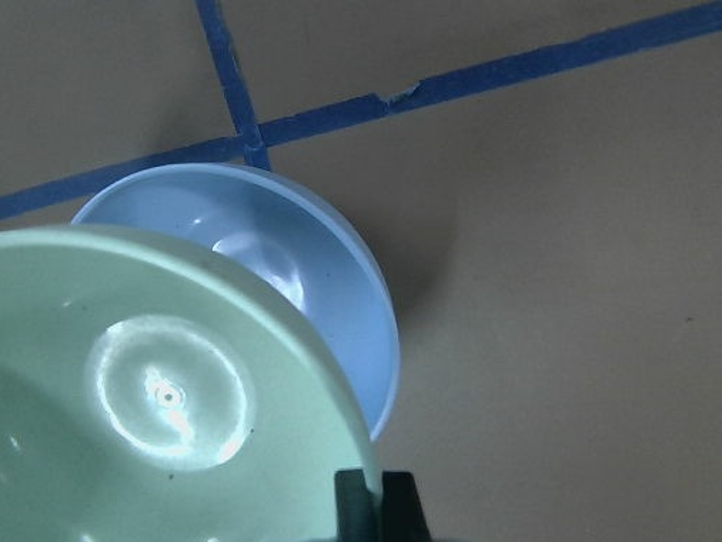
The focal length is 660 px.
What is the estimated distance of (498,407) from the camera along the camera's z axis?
289 mm

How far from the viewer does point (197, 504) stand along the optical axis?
0.642 ft

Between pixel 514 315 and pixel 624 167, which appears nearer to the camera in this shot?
pixel 624 167

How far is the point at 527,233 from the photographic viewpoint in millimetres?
259

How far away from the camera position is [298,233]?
0.856ft

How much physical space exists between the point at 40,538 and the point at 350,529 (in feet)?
0.34

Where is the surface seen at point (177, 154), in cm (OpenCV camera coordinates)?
(-7.6, -4.8, 27.2)

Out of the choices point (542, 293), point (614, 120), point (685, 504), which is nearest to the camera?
point (614, 120)

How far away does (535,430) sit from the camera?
29.0cm

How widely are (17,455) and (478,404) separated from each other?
18.3 centimetres

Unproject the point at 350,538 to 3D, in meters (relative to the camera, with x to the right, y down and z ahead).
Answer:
(-0.002, 0.051, 0.126)

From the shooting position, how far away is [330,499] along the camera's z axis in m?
0.18

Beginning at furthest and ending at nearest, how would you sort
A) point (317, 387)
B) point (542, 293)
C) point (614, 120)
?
point (542, 293) → point (614, 120) → point (317, 387)

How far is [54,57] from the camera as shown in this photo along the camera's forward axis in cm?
26.5

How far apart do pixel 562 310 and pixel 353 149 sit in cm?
10.5

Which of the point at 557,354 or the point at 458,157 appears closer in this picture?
the point at 458,157

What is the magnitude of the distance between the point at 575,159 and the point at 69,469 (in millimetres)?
200

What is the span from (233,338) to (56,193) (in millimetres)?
154

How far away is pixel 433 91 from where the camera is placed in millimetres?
246

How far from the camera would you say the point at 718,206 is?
0.803 ft

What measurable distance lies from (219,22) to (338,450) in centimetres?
17.0

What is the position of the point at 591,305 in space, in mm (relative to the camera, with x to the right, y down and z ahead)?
(90, 14, 266)

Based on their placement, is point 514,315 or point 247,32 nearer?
point 247,32
